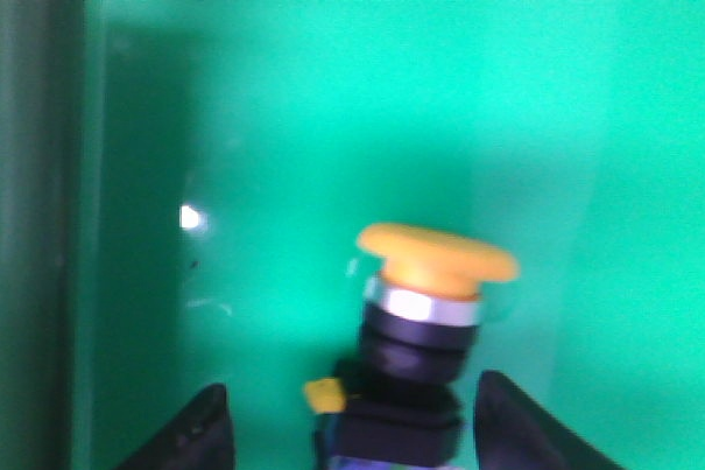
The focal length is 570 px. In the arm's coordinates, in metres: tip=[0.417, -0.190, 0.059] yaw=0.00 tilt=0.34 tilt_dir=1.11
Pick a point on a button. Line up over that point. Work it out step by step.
Button: at (409, 385)
Going straight down, the gripper lands at: (360, 422)
Error right in the picture ≈ 0.011 m
Error up in the picture ≈ 0.007 m
Picture right, in the arm's axes = (cos(yaw), sin(yaw)) = (cos(0.00), sin(0.00)) = (1.000, 0.000)
Picture up, in the arm's axes = (-sin(yaw), cos(yaw)) = (0.000, 1.000)
Move = error right × picture right + error up × picture up = 0.011 × (1.000, 0.000) + 0.007 × (0.000, 1.000) = (0.011, 0.007) m
Target = tip + move = (0.417, -0.190) + (0.011, 0.007) = (0.428, -0.183) m
Distance to move = √(0.011² + 0.007²) = 0.013 m
Lined up before the move (within 0.02 m)? 0.013 < 0.02, so yes
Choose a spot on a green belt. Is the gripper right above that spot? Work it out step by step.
Green belt: at (331, 140)
Going straight down, the gripper lands at: (360, 422)
Error right in the picture ≈ -0.002 m
Error up in the picture ≈ 0.061 m
Picture right, in the arm's axes = (cos(yaw), sin(yaw)) = (cos(0.00), sin(0.00)) = (1.000, 0.000)
Picture up, in the arm's axes = (-sin(yaw), cos(yaw)) = (0.000, 1.000)
Move = error right × picture right + error up × picture up = -0.002 × (1.000, 0.000) + 0.061 × (0.000, 1.000) = (-0.002, 0.061) m
Target = tip + move = (0.417, -0.190) + (-0.002, 0.061) = (0.415, -0.129) m
Distance to move = √((-0.002)² + 0.061²) = 0.061 m
Lined up (within 0.02 m)? 0.061 ≥ 0.02, so no
